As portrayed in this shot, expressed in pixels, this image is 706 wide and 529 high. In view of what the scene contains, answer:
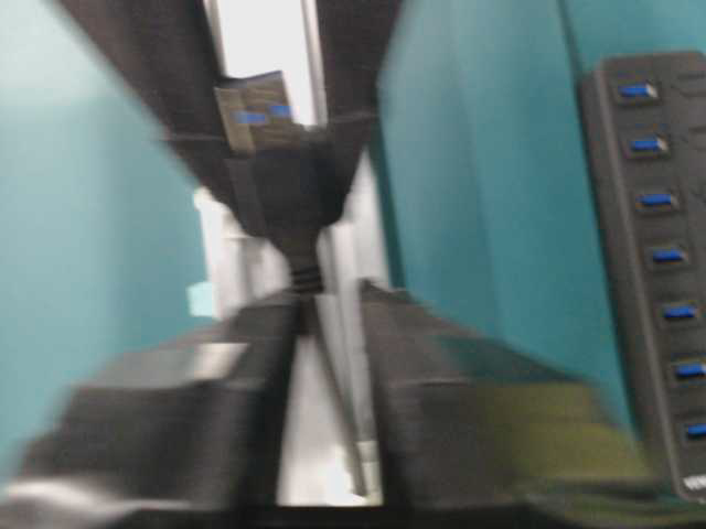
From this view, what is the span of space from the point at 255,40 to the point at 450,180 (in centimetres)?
9.0

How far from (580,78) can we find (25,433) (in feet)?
0.82

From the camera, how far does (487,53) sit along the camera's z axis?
11.25 inches

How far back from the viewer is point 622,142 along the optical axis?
26.7cm

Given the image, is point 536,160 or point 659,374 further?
point 536,160

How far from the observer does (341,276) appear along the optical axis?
0.25m

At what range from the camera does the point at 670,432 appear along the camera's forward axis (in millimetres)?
250

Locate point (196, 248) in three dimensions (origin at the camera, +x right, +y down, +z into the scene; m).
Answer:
(-0.057, -0.010, 0.269)

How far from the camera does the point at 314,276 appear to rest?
0.16 metres

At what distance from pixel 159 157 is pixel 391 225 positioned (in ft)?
0.30

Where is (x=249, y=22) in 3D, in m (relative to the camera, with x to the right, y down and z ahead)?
(-0.036, -0.092, 0.260)

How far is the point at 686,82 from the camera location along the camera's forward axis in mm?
269

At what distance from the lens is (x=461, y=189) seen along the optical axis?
0.28 metres

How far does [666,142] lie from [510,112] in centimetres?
5.9

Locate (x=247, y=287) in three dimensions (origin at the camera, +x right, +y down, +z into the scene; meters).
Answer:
(-0.034, 0.004, 0.244)

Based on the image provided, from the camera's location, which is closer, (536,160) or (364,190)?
(364,190)

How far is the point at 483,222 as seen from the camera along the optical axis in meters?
0.28

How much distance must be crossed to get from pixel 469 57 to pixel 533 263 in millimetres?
86

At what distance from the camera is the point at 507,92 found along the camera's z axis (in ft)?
0.93

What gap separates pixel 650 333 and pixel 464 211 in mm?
80
